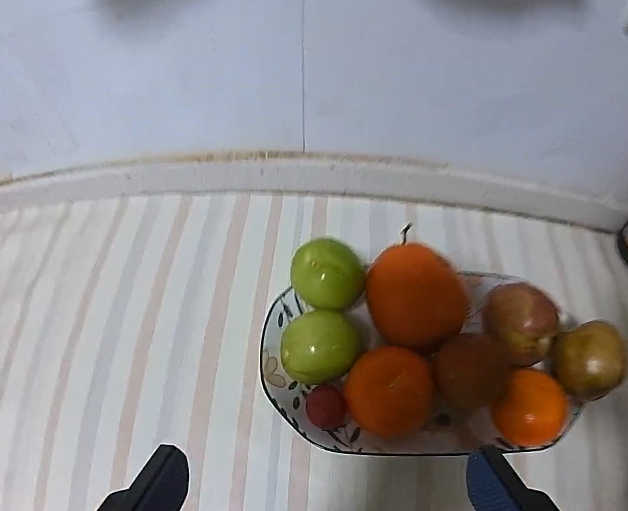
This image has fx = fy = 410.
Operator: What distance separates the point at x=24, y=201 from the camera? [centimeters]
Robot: 43.2 centimeters
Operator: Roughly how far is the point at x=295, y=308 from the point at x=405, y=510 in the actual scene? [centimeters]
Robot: 18.1 centimeters
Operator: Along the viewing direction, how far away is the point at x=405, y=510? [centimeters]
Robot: 25.0 centimeters
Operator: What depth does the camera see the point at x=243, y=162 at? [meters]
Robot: 0.405 meters
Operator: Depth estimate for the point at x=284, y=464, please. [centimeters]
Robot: 27.2 centimeters
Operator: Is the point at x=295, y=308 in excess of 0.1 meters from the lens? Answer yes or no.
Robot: yes
